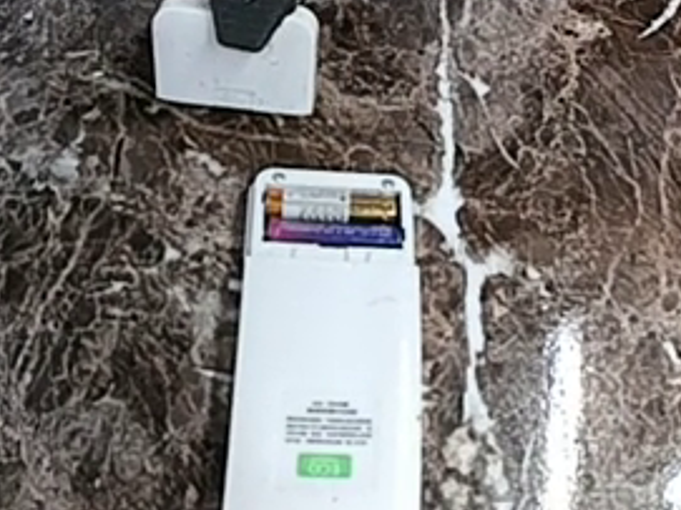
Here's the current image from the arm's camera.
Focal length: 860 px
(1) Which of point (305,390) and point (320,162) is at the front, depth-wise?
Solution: point (305,390)
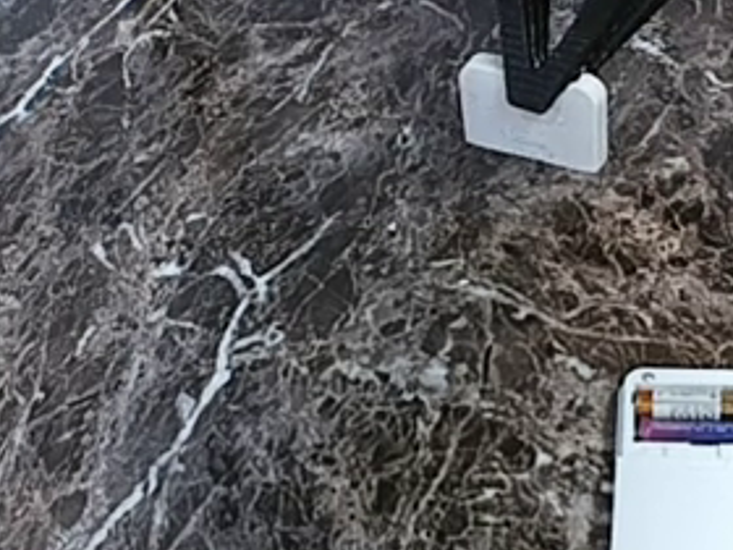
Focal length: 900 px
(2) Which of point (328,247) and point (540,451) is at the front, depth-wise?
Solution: point (540,451)
